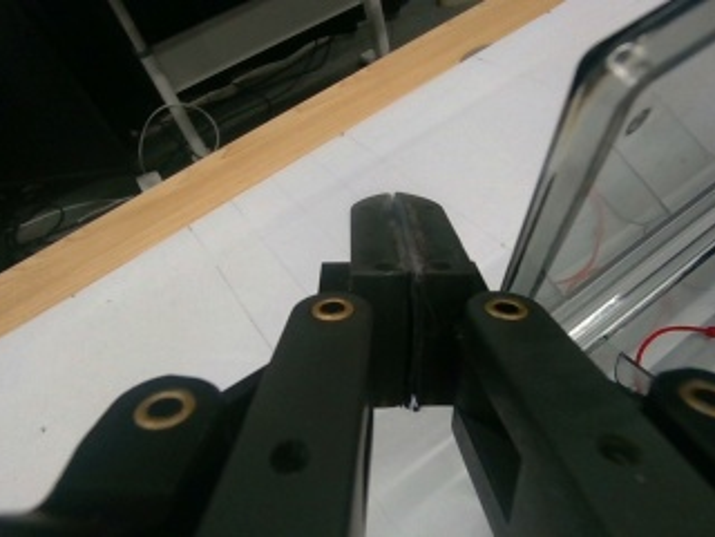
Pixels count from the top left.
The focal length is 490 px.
<question>From the camera, how far is the spot at x=132, y=318, in centimetres?</question>
<answer>27.0 cm.</answer>
<question>How far is the spot at x=132, y=318 away from the spot at x=481, y=394, in centimetres?</question>
<answer>24.0 cm.</answer>
<question>The spot at x=63, y=363 — depth, in centimetres?</question>
<answer>25.9 cm.</answer>
